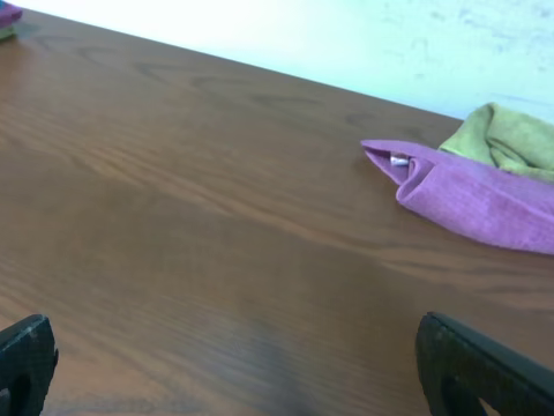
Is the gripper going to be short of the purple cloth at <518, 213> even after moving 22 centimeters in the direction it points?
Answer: yep
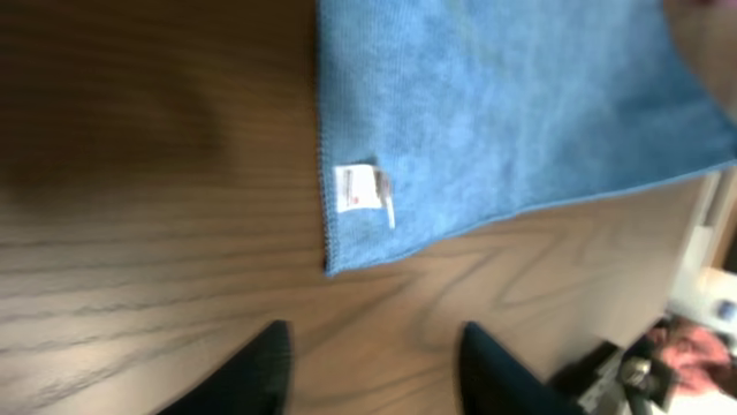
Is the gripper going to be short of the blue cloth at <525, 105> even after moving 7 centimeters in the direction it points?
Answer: yep
